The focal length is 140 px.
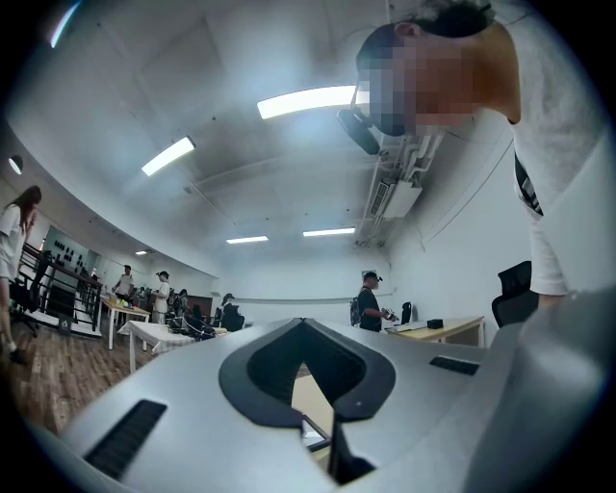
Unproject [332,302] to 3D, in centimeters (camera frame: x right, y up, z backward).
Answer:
(79.5, -171.8, -415.3)

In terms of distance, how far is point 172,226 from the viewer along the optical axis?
3030 millimetres

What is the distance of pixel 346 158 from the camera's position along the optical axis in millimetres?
2279

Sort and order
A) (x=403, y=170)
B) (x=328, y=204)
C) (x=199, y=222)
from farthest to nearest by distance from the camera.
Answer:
(x=199, y=222)
(x=328, y=204)
(x=403, y=170)

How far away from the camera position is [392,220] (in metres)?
3.610

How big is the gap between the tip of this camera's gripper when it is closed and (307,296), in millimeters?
4420

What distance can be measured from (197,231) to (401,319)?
6.009m

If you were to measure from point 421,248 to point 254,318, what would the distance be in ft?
16.445

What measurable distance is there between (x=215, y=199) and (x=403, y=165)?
3.960m

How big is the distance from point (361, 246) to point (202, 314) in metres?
6.318

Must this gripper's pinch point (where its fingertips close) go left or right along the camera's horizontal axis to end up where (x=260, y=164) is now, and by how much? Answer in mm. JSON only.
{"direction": "left", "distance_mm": 818}

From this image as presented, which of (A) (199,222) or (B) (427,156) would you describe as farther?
(A) (199,222)

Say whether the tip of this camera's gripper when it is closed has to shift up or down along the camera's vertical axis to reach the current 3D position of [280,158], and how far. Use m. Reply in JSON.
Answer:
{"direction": "up", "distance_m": 1.559}

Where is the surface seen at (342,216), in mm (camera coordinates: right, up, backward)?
(960, 797, -3748)

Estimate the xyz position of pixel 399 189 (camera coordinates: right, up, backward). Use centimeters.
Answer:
(158.4, 96.2, -210.4)

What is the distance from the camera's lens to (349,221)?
3946 millimetres

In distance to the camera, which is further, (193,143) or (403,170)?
(403,170)

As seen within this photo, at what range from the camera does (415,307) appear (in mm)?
2705

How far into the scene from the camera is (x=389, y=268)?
423.8cm

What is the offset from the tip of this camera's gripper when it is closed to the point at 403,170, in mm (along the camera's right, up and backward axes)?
(1575, 1274, -1822)

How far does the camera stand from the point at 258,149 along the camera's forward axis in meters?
2.209

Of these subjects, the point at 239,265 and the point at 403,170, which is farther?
the point at 239,265

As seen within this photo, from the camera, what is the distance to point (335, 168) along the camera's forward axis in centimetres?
245.2

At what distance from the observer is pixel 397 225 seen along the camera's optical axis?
3551mm

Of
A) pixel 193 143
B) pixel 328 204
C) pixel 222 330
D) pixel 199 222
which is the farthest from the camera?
pixel 199 222

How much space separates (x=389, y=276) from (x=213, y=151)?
550.4 centimetres

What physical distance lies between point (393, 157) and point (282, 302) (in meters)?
4.643
